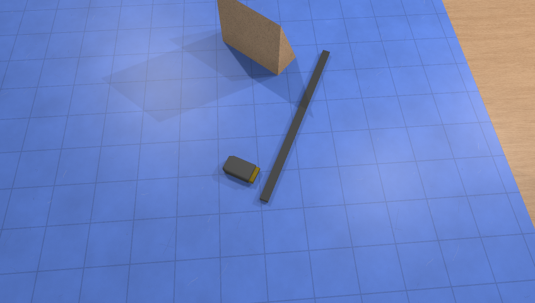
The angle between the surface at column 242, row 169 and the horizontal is 0°.
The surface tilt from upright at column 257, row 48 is 0°.
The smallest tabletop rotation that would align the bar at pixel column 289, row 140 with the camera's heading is 21°.
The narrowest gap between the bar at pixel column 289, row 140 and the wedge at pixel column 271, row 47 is 3.9 cm.
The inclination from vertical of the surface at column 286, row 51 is 0°.
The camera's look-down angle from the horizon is 64°.
